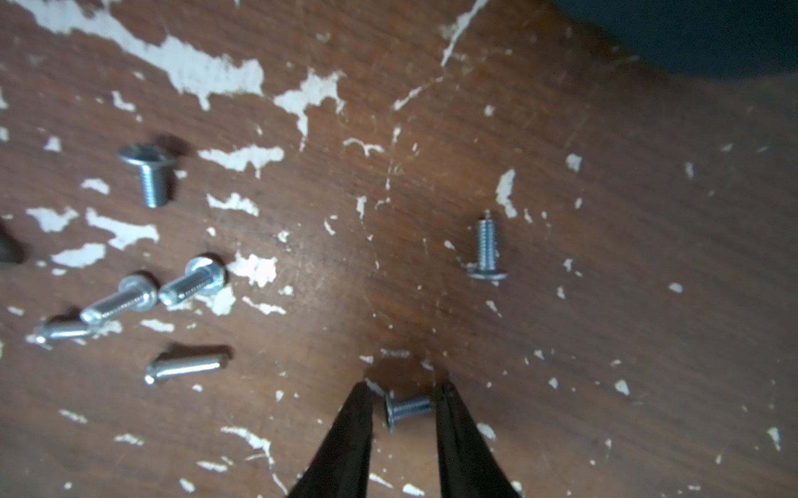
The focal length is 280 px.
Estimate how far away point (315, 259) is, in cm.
8.6
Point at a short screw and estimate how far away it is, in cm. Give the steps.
Position in the image: (148, 156)
Endpoints: (140, 178), (175, 158)
Span in the image = sqrt((175 - 140)**2 + (178 - 158)**2) = 40 px
Real span ~ 1.1 cm
Depth = focal length * real span / span in the image = 280 * 1.1 / 40 = 7.7 cm
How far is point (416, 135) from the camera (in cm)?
7.6
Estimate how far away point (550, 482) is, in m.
0.105
